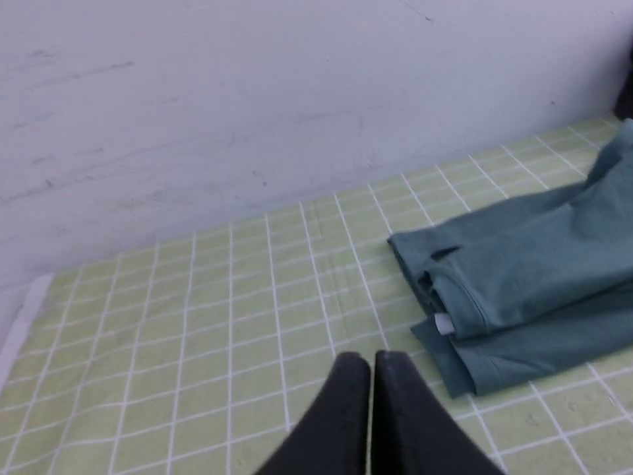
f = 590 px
> How far away does point (x=604, y=386) sit from the point where this was shot? Give it in mm.
433 millimeters
> Point (x=265, y=161) is how far from the camera? Give it in mm.
787 millimeters
> Relative to the camera, is point (x=242, y=320) farther off than point (x=414, y=65)?
No
> In terms of depth, which comes first from the camera: point (x=458, y=342) or point (x=159, y=56)?
Point (x=458, y=342)
> Depth of point (x=542, y=340) from the viewer? Give it in mm.
465 millimeters
> What's the spatial distance between point (x=265, y=161) and point (x=542, y=340)? Give it in mm.
444 millimeters
> Measure the straight-line distance from point (x=159, y=56) to point (x=414, y=65). Give it in mm.
304 millimeters
> Now find how far point (x=458, y=342) is from point (x=242, y=320). Give it in mm.
234 millimeters
